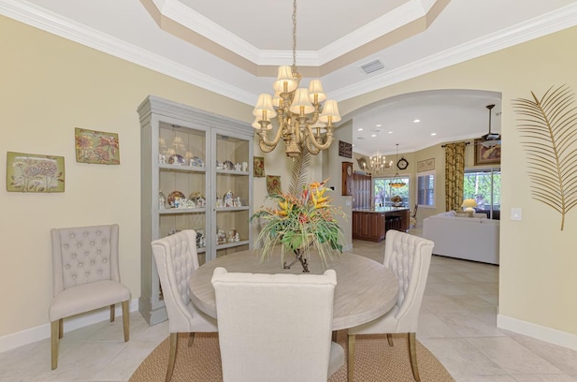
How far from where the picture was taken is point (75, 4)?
2099 millimetres

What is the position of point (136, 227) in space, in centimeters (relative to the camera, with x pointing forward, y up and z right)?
(271, -41, -167)

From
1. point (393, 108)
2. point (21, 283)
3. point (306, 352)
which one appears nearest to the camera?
point (306, 352)

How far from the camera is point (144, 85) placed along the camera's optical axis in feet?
9.15

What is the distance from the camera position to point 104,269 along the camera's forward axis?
2399mm

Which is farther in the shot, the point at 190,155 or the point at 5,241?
the point at 190,155

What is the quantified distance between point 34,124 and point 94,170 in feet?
1.86

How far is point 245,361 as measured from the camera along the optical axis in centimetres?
104

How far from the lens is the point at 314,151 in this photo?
7.67 feet

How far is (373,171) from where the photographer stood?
8.93m

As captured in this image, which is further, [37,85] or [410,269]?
[37,85]

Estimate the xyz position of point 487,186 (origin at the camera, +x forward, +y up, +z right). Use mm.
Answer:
(7850, 130, 6312)

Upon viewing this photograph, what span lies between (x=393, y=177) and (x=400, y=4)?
884 centimetres

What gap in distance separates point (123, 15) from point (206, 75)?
110 centimetres

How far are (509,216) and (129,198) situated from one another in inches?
154

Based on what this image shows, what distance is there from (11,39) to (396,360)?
4.10 meters

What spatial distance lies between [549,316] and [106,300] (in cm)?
389

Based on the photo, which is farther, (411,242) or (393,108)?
(393,108)

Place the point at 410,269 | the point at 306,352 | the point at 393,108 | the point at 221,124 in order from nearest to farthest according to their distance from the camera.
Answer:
1. the point at 306,352
2. the point at 410,269
3. the point at 221,124
4. the point at 393,108

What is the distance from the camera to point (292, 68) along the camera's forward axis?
87.5 inches

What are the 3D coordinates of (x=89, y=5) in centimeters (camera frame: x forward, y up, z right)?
(211, 158, -169)

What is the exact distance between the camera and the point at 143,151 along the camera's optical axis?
2.69m

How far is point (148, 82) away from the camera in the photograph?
9.24 feet
